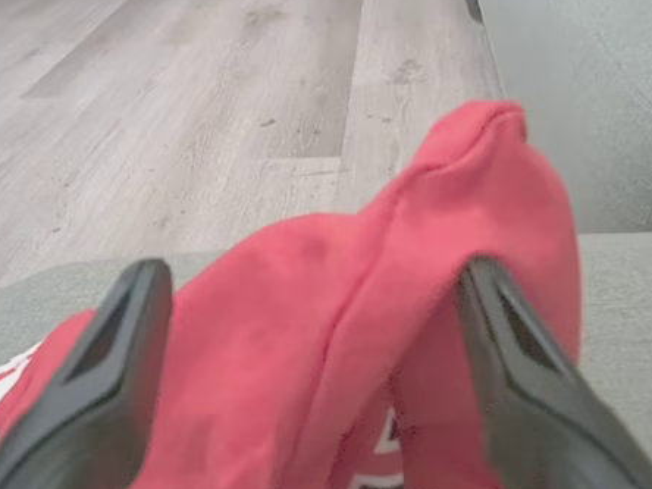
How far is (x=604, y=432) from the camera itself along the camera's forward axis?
0.07 meters

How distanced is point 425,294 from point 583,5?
0.74m

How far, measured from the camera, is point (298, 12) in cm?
189.4

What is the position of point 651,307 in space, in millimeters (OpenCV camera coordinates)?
(135, 26, 301)

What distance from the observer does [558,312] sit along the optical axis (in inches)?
4.77

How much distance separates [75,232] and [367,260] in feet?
3.42

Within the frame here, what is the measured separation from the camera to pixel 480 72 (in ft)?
4.81

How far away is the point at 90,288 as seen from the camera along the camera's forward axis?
360mm

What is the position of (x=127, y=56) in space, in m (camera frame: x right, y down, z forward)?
(-0.475, -0.451, 1.697)

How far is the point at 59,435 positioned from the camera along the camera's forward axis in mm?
74

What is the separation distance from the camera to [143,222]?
1089mm

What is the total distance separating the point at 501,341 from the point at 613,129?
56.3cm

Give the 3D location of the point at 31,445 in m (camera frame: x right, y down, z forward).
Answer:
(-0.030, 0.020, 0.073)

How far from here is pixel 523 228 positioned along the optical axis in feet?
0.39

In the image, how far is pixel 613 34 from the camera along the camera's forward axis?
673mm
